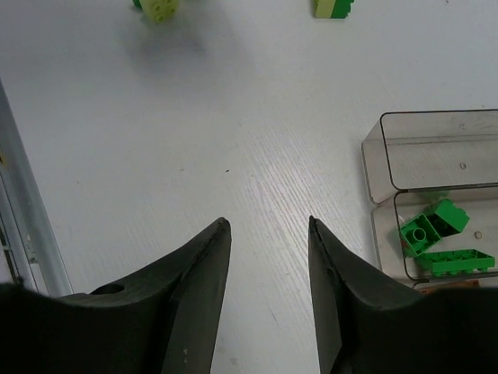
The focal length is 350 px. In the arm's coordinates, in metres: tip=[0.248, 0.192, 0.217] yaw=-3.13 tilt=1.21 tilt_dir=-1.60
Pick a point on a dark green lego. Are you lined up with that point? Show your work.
Dark green lego: at (449, 220)
Spot straight below the gripper: (253, 270)
Error right in the picture ≈ 0.187 m
Error up in the picture ≈ 0.046 m
Picture right, in the arm's axes = (cos(yaw), sin(yaw)) = (cos(-3.13), sin(-3.13)) = (-1.000, -0.012)
Picture up, in the arm's axes = (-sin(yaw), cos(yaw)) = (0.012, -1.000)
Move = error right * picture right + error up * picture up = 0.187 * (-1.000, -0.012) + 0.046 * (0.012, -1.000) = (-0.186, -0.048) m
Target = tip + move = (0.248, 0.192) + (-0.186, -0.048) = (0.062, 0.144) m
Length of the move = sqrt((-0.186)^2 + (-0.048)^2) = 0.192 m
Lined up (within 0.02 m)? 0.192 >= 0.02, so no
